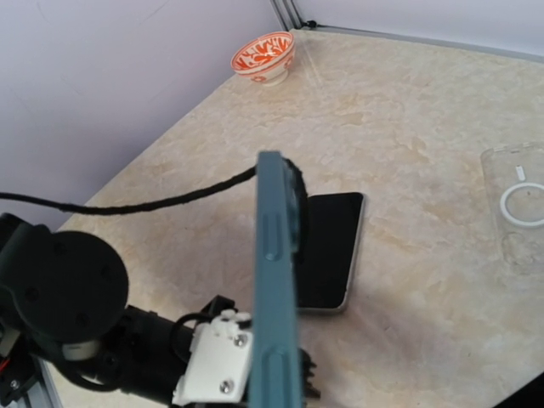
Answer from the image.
Estimate depth: pixel 399,217. Report lengths in cm. Digits only.
Answer: 43.2
So how far away from us is pixel 328,193 in this picture in cm? Digits only.
Answer: 49.7
Tell me the distance from the camera to pixel 16,99. Report lengths in cm. Digits only.
Answer: 63.4
i need the depth for pixel 372,59
Report lengths in cm. Digits only.
Answer: 65.3
i need the depth for pixel 355,230
Report lengths in cm. Digits only.
Answer: 43.4
